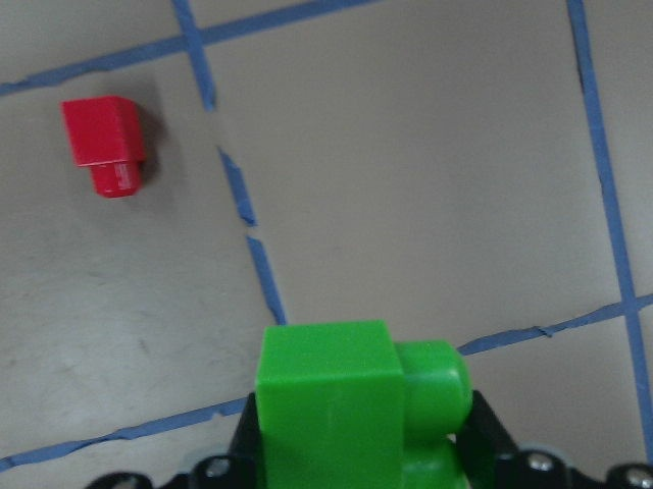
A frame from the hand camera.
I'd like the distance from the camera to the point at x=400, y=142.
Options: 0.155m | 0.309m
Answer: 0.309m
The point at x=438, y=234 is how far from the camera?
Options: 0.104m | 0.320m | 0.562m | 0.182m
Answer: 0.320m
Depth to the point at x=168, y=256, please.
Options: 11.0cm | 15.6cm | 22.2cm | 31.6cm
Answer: 31.6cm
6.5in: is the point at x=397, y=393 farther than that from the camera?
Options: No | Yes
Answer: No
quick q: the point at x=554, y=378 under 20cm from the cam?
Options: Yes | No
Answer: No
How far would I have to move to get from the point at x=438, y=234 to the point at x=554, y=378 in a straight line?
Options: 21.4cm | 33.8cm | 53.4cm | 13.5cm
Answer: 13.5cm
